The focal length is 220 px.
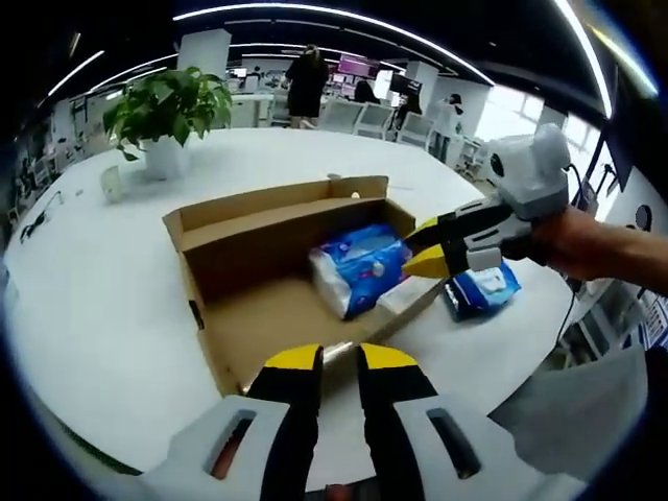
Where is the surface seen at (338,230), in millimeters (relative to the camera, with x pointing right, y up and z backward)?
(-5, 26, -306)

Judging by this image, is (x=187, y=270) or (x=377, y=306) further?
(x=377, y=306)

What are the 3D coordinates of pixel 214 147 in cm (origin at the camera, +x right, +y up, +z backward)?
(-45.7, 36.2, -63.5)

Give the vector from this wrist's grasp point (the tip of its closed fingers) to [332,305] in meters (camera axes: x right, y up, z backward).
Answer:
(-0.009, -0.019, -0.141)

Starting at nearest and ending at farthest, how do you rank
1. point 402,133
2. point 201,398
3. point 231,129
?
point 201,398, point 231,129, point 402,133

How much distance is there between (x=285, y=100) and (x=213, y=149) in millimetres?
2429

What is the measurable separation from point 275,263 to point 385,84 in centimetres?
632.1

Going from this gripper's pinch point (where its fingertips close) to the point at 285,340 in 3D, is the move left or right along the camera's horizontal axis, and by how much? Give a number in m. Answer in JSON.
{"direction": "left", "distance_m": 0.060}

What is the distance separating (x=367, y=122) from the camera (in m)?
2.319

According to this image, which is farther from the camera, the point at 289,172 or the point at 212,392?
the point at 289,172

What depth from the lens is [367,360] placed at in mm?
90

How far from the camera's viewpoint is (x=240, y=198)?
0.334 meters

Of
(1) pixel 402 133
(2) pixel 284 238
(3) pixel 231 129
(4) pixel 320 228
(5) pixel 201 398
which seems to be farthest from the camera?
(1) pixel 402 133

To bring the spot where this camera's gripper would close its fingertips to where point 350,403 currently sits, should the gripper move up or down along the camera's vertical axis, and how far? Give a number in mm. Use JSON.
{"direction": "down", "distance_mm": 107}

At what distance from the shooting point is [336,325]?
0.829 feet

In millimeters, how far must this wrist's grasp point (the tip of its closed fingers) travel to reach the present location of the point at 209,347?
96

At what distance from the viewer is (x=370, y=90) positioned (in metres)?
2.278

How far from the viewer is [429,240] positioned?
246 millimetres

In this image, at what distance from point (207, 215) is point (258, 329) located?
0.205 metres

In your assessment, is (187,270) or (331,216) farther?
(331,216)

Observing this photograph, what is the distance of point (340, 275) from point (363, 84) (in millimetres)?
2928

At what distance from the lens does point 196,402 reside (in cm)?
14.4

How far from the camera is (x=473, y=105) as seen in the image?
4.282m

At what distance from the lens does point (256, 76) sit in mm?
3776

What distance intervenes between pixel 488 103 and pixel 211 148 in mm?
6376

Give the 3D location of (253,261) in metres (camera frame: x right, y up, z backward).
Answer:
(-0.106, -0.015, -0.247)

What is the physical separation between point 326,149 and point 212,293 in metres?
0.673
